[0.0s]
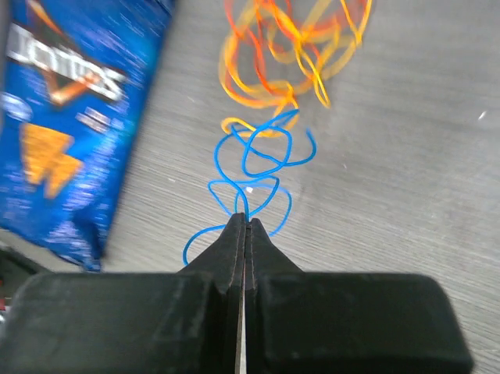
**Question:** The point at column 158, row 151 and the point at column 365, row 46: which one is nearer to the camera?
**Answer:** point at column 365, row 46

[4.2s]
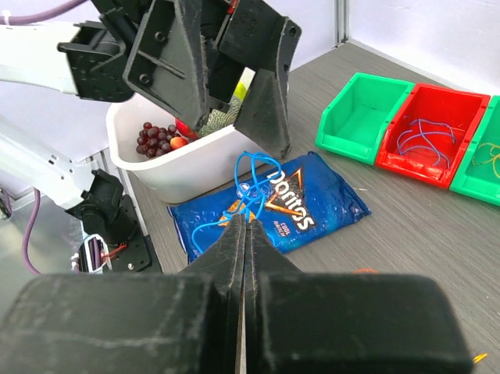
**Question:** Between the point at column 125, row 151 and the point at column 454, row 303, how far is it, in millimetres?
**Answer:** 599

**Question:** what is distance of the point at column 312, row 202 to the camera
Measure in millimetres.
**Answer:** 512

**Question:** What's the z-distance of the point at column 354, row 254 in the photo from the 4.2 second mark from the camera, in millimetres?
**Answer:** 472

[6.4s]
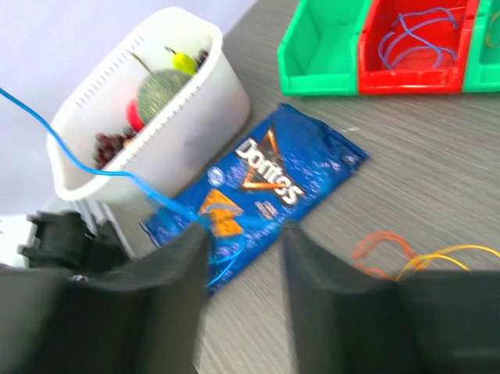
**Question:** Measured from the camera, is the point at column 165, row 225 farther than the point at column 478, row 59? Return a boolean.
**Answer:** true

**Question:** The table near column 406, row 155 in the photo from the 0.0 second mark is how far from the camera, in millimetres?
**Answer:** 216

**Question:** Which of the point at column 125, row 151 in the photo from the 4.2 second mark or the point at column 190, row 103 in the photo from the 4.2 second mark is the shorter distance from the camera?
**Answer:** point at column 190, row 103 in the photo from the 4.2 second mark

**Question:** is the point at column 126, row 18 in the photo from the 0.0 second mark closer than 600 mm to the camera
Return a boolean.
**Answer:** true

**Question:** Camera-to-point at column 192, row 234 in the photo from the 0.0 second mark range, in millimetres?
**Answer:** 294

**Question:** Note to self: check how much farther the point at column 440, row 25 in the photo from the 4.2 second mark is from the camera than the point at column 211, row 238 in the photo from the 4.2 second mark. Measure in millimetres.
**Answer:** 135

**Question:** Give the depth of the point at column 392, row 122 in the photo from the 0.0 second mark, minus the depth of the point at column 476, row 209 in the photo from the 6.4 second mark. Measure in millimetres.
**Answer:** -96

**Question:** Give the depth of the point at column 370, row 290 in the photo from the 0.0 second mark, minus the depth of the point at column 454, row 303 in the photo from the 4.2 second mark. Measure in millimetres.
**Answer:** -365

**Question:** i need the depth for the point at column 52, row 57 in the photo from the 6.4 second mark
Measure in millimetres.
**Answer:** 589

